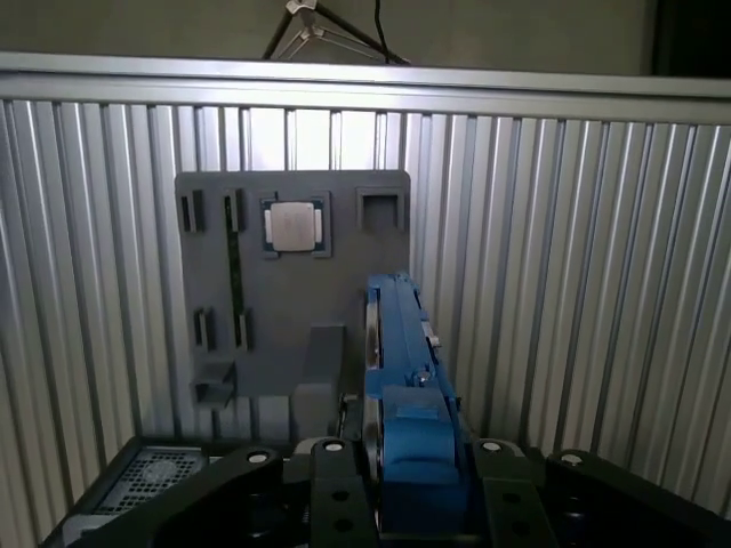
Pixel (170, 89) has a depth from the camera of 15.3in.
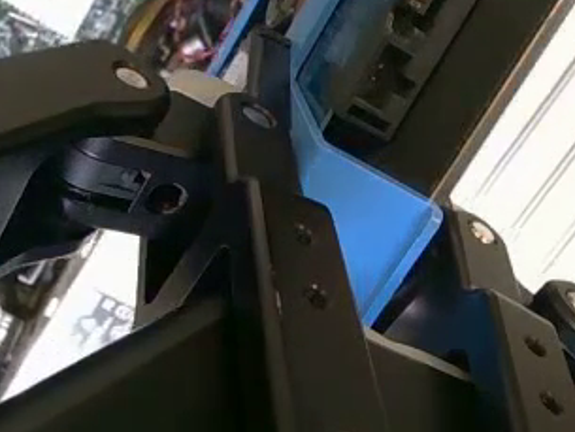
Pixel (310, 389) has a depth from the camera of 2.9in.
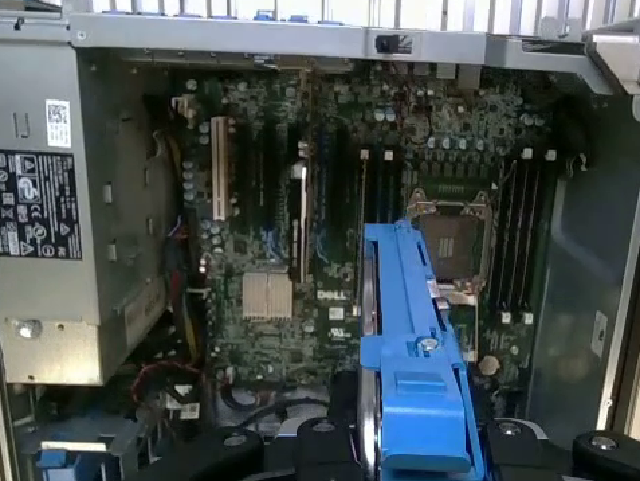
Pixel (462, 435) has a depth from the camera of 4.2in.
